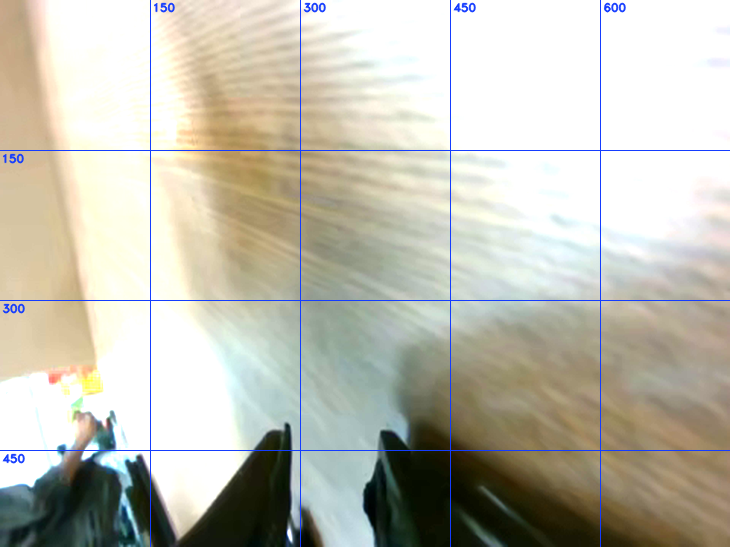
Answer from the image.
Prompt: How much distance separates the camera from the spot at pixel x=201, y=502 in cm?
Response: 29.0 centimetres

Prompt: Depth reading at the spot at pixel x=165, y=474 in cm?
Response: 40.8 centimetres

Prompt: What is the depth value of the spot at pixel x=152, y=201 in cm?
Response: 23.2 centimetres

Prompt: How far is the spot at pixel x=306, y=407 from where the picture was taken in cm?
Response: 13.1 centimetres

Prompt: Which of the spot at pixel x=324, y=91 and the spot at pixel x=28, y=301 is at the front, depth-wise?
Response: The spot at pixel x=324, y=91

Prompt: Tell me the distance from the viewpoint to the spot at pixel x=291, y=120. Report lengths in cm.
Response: 10.5 centimetres

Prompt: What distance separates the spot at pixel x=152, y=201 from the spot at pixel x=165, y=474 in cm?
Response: 27.9 centimetres

